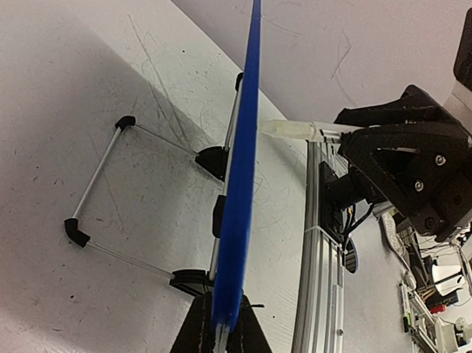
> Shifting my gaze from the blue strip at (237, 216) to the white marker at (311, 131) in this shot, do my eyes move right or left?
Right
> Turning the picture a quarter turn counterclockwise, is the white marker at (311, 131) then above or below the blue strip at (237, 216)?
Above
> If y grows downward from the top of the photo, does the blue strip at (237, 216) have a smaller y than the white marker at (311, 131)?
No
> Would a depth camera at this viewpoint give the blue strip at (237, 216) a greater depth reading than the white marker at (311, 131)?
No
